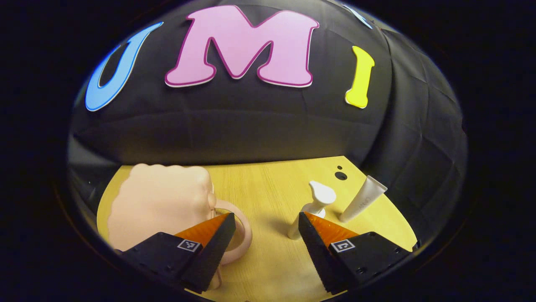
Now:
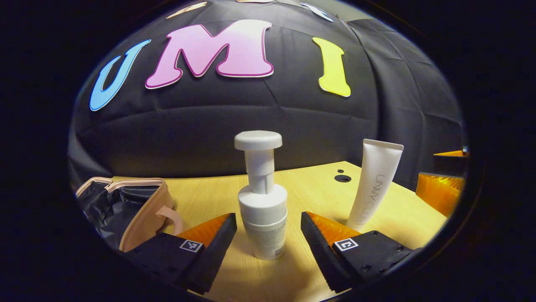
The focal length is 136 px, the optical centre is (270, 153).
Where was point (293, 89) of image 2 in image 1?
[322, 100]
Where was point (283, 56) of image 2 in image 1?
[322, 64]
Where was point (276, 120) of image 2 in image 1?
[299, 124]
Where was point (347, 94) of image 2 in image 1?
[364, 106]
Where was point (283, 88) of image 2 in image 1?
[314, 98]
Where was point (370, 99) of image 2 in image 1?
[379, 109]
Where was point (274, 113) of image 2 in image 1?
[300, 119]
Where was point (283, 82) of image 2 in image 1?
[315, 93]
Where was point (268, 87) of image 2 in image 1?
[303, 97]
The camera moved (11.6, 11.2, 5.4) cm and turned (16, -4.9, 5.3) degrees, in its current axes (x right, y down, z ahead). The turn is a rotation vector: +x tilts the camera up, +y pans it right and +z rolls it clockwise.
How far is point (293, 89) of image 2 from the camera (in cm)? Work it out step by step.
Match in image 1: (322, 100)
Lens distortion: too large to triangulate
Depth by eye ≈ 34.8 cm
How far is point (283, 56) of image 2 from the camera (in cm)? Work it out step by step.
Match in image 1: (322, 64)
Lens distortion: too large to triangulate
Depth by eye ≈ 28.7 cm
